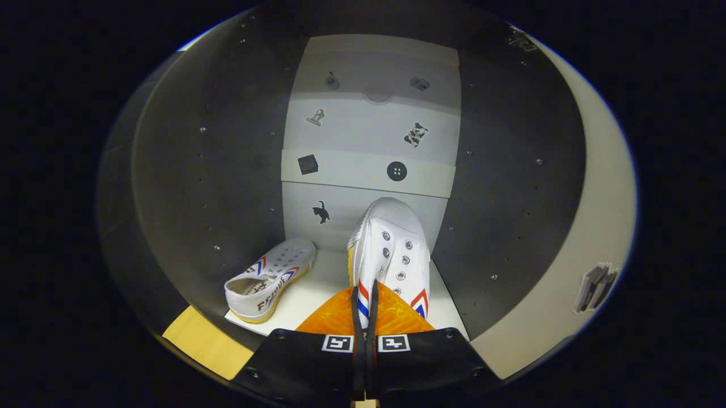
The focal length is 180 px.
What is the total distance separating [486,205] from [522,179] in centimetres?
9.8

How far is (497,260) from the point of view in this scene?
207 mm

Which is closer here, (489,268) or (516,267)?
(516,267)

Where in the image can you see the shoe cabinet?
[227, 170]

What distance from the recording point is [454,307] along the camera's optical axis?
0.28 meters

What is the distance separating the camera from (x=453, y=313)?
10.38 inches

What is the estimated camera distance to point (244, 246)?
0.29m

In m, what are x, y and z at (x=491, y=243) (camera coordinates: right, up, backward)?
(0.193, -0.068, -0.233)

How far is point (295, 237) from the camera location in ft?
1.54

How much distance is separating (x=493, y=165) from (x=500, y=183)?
42 millimetres

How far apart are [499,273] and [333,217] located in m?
0.38

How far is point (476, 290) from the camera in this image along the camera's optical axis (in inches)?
9.33

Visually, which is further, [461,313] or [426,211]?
[426,211]

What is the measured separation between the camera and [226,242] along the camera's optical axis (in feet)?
0.79

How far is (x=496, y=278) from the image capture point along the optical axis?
0.20m

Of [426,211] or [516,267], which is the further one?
[426,211]

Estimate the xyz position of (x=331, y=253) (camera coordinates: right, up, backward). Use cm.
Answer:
(-9.8, -14.4, -46.5)

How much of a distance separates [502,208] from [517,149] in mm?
104

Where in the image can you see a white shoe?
(392,249)
